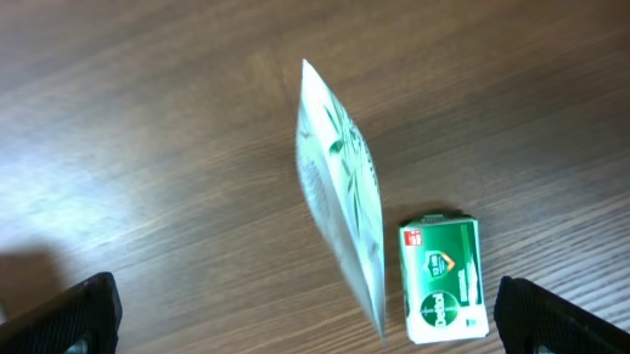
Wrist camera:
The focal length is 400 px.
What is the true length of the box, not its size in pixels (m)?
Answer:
0.091
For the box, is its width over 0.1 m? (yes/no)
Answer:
No
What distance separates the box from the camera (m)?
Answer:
0.287
